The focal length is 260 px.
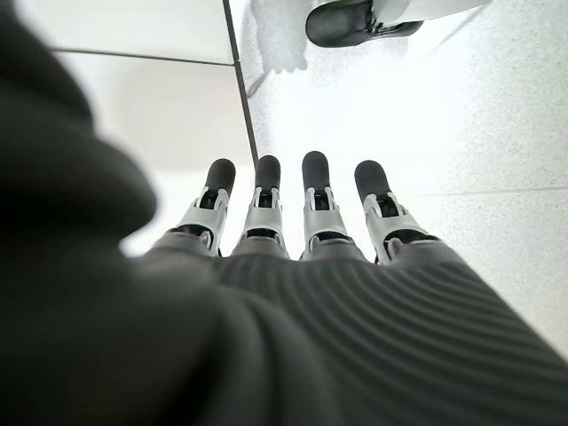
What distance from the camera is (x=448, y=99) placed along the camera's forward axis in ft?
1.249

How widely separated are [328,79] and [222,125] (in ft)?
0.623

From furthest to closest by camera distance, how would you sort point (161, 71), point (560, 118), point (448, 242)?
point (448, 242), point (560, 118), point (161, 71)

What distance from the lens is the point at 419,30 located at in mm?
358

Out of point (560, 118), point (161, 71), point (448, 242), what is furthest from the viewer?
point (448, 242)

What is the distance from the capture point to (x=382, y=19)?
311 mm

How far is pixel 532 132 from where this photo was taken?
1.205 ft

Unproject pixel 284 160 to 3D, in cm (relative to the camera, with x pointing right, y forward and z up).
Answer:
(4.3, 48.3, 10.0)

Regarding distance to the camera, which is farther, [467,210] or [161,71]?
[467,210]

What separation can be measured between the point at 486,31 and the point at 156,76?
419 millimetres

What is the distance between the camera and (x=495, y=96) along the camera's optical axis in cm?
36.4

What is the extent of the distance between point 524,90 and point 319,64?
0.921ft

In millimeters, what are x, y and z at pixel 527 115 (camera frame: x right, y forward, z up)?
(371, 362, 138)

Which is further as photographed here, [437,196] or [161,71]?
[437,196]

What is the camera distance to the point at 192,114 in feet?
0.999

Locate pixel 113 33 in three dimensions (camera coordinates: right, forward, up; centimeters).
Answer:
(-12.3, 21.9, 15.1)

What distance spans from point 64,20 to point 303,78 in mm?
318

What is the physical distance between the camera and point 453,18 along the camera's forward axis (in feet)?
1.126

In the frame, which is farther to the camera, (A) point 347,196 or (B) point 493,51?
(A) point 347,196

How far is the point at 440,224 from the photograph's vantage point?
1.513 ft

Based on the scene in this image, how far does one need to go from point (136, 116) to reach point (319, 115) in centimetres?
29.4

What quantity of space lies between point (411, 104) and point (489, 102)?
0.100 meters

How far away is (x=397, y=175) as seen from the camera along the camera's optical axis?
1.467 ft
